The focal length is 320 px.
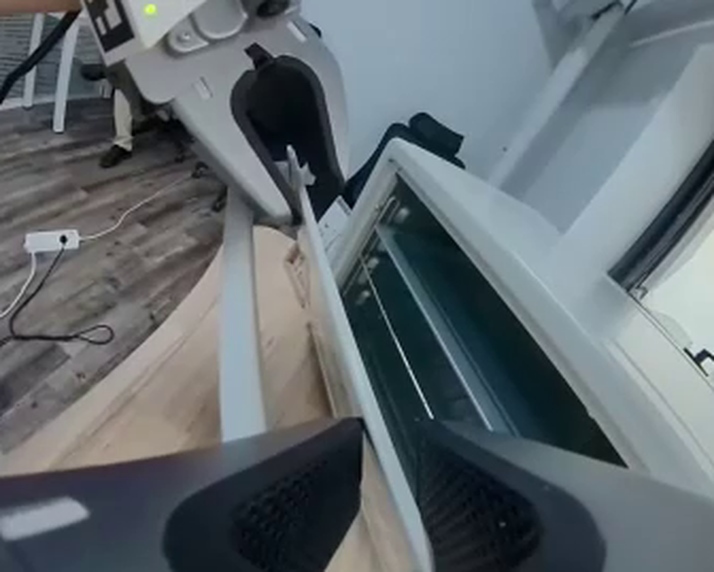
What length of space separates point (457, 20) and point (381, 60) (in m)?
0.534

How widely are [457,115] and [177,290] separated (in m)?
1.808

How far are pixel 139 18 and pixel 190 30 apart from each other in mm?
34

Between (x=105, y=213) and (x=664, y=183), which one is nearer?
(x=664, y=183)

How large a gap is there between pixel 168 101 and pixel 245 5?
0.197ft

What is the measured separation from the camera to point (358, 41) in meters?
1.683

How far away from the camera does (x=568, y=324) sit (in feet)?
0.442

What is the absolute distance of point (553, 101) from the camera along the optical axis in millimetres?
1260

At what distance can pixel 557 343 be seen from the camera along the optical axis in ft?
0.453

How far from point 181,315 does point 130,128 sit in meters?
2.016

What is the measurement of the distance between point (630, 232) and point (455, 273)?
41.74 inches

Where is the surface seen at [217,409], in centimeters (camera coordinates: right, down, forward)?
(-13.8, 12.2, 29.9)

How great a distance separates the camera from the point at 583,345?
0.417 ft

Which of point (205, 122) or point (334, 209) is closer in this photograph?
point (205, 122)

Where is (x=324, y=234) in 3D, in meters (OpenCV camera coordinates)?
(-0.051, -0.077, 0.481)

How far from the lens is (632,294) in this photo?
3.069ft

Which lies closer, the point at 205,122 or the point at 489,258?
the point at 205,122

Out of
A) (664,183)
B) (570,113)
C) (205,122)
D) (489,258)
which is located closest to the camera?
(205,122)

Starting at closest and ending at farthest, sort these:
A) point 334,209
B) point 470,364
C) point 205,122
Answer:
point 205,122 < point 470,364 < point 334,209

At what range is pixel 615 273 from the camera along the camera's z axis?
984mm

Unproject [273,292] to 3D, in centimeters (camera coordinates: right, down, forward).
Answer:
(-12.2, 1.0, 46.2)

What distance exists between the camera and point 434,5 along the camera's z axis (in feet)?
4.835

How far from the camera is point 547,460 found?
0.210 ft
